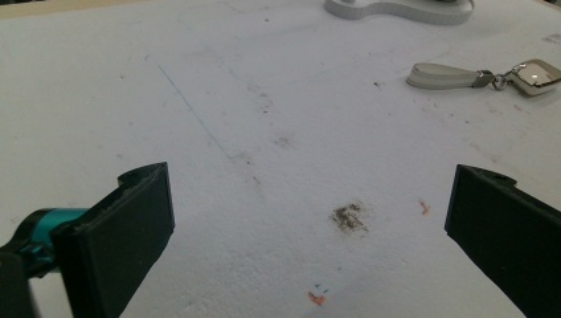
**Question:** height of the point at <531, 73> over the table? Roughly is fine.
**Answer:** 2 centimeters.

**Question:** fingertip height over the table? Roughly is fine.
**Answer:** 7 centimeters.

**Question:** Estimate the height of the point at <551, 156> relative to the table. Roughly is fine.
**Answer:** 0 centimeters.

